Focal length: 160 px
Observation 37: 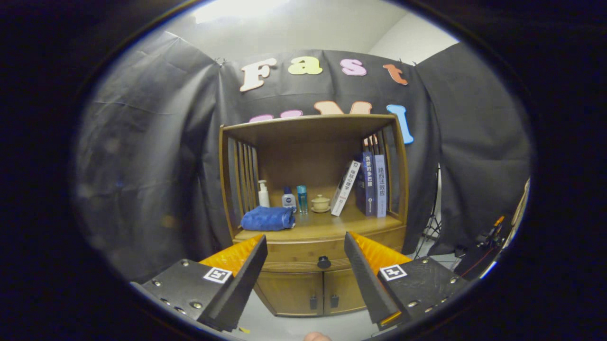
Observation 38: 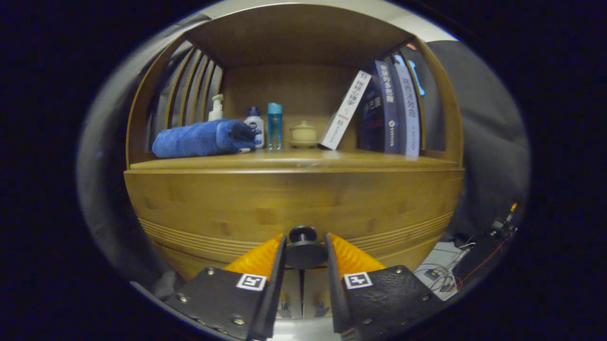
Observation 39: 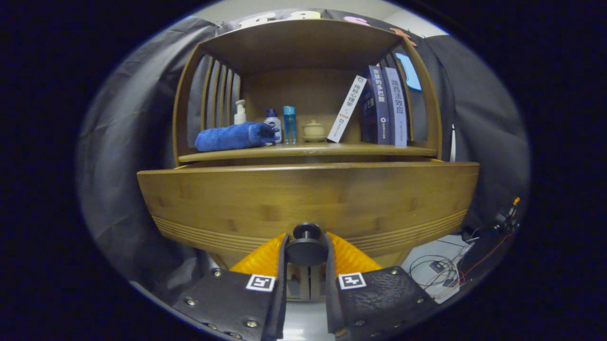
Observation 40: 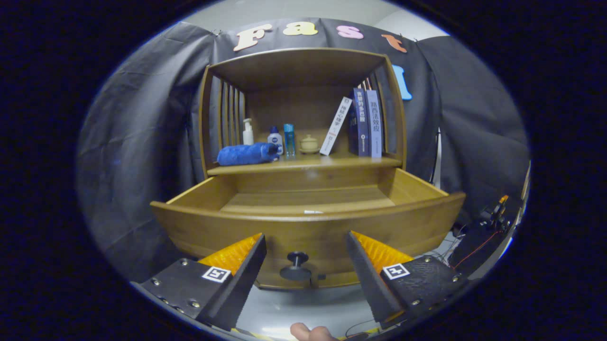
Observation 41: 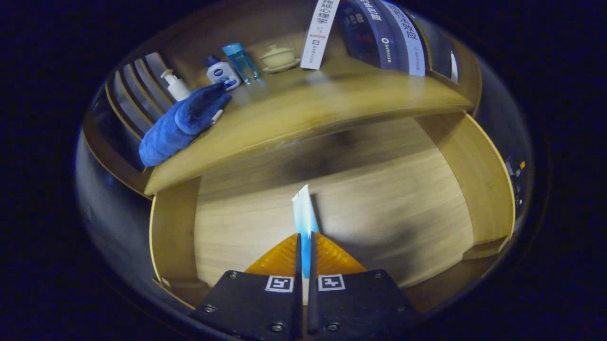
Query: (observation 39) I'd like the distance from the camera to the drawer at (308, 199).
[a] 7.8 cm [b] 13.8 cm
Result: [b] 13.8 cm
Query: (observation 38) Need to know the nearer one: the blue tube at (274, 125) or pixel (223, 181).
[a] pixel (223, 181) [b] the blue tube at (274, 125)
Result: [a] pixel (223, 181)
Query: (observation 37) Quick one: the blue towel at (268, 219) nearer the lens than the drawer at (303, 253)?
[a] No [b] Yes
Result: [a] No
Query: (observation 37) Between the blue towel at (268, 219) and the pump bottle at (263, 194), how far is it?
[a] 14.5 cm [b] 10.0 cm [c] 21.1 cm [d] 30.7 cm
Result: [c] 21.1 cm
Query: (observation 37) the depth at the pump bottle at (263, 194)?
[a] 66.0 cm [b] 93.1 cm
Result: [a] 66.0 cm
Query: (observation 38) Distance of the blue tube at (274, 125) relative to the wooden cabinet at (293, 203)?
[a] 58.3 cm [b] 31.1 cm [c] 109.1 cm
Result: [b] 31.1 cm
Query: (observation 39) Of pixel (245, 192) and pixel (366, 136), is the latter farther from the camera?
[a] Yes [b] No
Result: [a] Yes
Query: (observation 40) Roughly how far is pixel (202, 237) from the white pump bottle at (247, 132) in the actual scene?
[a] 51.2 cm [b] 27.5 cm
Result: [a] 51.2 cm
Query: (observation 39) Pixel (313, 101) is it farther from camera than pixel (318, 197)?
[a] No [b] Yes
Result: [b] Yes
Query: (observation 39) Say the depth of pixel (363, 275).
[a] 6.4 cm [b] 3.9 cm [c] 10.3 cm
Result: [a] 6.4 cm
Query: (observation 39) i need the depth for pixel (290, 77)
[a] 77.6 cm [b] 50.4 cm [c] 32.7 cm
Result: [b] 50.4 cm
